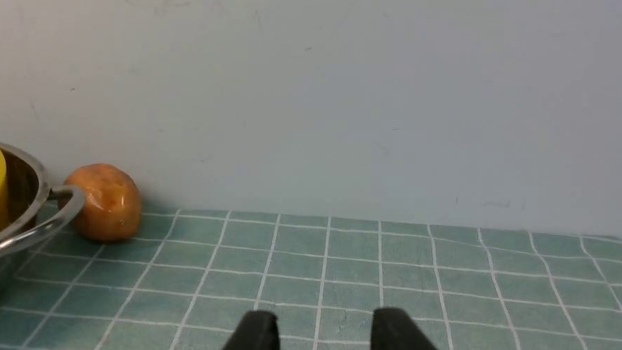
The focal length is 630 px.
Operator: Guess how far the surface at (x=579, y=265) is from the lens. I need it in inches.
Robot: 20.7
Operator: Depth reading at the surface at (x=12, y=60)? I need it in inches.
Robot: 21.9
Operator: What's the straight distance from the surface at (x=484, y=7) over to the surface at (x=579, y=265)? I need it in inches.
Robot: 8.9
Operator: What is the distance between the camera and the surface at (x=484, y=7)? I need it in inches.
Robot: 19.5
Operator: Kindly provide the distance between the surface at (x=342, y=130) and the surface at (x=240, y=124). I need it in inches.
Robot: 3.6
